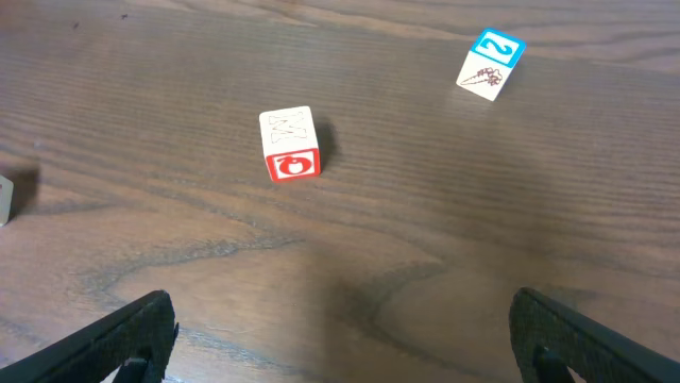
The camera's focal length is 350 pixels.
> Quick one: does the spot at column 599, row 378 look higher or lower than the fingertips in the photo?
lower
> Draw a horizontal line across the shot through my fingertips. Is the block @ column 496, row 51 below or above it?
above
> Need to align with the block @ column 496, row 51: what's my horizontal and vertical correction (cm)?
right: 10cm, up: 6cm
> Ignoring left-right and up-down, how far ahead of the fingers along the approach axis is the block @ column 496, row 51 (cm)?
17cm
